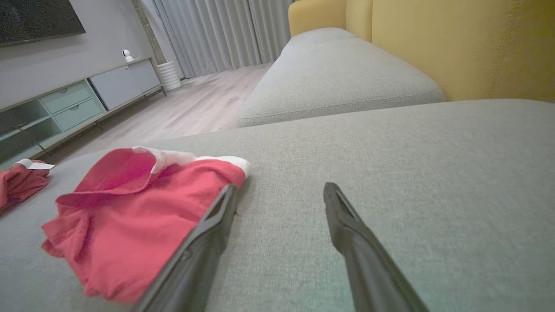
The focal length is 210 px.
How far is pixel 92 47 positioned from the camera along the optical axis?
2.19 meters

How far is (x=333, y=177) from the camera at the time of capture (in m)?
0.23

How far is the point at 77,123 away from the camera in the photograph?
1762mm

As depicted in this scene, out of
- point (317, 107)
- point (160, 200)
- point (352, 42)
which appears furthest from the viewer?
point (352, 42)

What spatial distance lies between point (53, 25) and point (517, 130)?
10.047 feet

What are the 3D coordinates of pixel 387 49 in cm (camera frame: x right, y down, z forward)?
(51.6, -58.3, 98.5)

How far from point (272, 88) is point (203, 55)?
3.50 m

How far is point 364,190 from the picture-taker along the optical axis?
0.21m

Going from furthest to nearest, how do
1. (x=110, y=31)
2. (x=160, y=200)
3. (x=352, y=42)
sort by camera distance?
(x=110, y=31) → (x=352, y=42) → (x=160, y=200)

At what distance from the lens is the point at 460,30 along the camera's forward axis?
46.1 centimetres

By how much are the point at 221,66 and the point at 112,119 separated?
1898 millimetres

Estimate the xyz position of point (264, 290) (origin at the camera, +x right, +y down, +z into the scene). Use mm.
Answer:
(-10, 84, 152)

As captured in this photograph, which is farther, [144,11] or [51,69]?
[144,11]

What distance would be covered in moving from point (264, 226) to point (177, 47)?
4.22 metres

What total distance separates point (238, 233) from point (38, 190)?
45.3 centimetres

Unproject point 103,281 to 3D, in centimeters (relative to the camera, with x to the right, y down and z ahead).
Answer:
(-12.2, 7.5, 14.4)

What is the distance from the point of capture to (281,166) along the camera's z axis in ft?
0.86

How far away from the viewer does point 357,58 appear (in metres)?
0.77

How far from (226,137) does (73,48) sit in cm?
278.0

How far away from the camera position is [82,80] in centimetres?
179.3

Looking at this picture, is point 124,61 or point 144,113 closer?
point 144,113

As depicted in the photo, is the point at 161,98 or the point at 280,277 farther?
the point at 161,98

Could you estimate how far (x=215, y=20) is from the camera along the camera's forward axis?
3165mm
